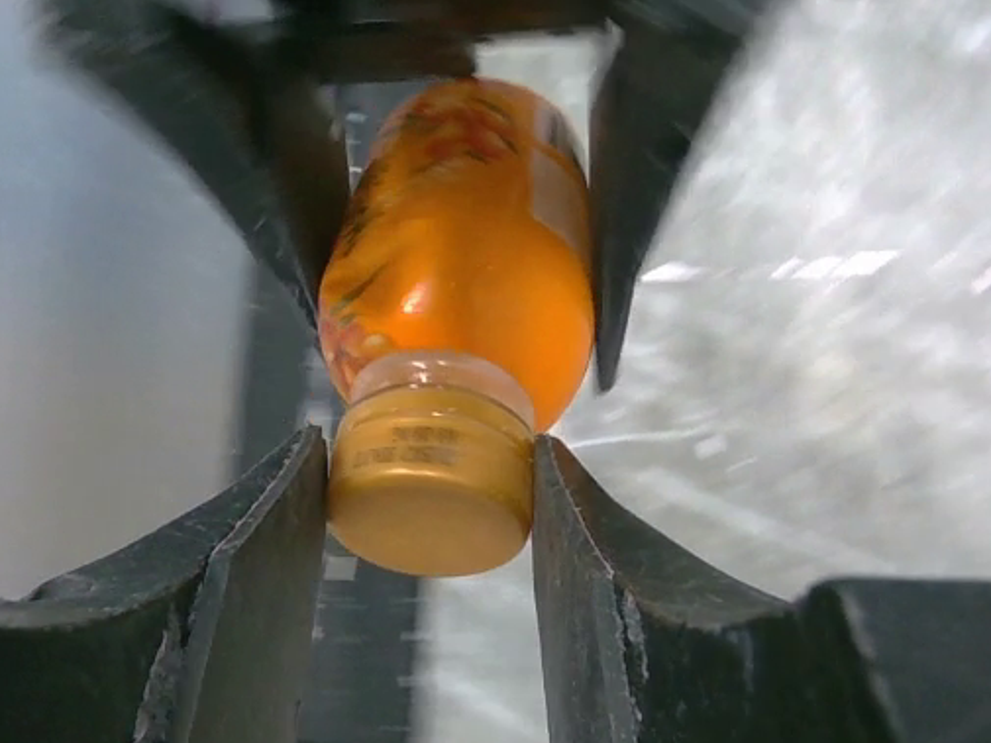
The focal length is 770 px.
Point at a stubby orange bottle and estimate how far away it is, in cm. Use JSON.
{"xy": [454, 306], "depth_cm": 15.1}
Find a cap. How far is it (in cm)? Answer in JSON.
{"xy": [428, 498], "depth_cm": 13.5}
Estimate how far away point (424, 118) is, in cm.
17.5
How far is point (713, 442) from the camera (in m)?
0.36
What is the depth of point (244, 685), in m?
0.09
